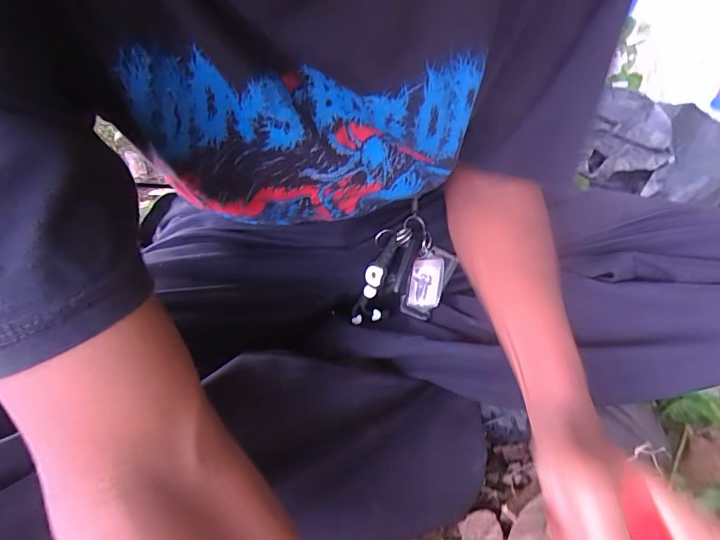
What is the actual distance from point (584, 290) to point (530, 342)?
0.092 m

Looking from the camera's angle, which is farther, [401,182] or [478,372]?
[478,372]

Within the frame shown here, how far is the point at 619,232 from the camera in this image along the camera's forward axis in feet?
1.178

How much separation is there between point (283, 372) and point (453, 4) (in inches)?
10.20

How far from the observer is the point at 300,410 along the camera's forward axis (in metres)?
0.312

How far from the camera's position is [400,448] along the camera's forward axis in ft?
1.151

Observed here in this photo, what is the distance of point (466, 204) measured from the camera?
0.365 meters

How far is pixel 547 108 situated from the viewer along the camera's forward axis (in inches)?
11.07

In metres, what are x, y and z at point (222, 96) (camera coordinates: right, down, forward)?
(-0.075, -0.094, 0.226)

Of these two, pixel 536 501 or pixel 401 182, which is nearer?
pixel 401 182

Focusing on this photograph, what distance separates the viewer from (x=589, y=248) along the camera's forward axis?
35.1 centimetres

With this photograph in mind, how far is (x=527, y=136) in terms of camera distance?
0.963 feet

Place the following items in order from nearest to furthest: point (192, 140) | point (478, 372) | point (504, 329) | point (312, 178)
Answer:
point (192, 140) < point (312, 178) < point (504, 329) < point (478, 372)

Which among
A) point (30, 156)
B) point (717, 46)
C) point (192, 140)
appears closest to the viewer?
point (30, 156)

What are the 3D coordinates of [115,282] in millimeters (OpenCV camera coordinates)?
(-89, 5, 151)

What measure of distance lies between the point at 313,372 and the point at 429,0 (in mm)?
261

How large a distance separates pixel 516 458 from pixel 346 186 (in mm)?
336

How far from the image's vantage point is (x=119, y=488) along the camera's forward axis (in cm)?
14.5

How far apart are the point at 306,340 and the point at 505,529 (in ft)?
0.814

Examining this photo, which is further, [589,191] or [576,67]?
[589,191]

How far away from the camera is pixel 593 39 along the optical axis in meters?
0.251

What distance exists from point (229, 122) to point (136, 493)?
192 millimetres

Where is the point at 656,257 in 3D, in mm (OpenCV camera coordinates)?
(228, -9, 320)
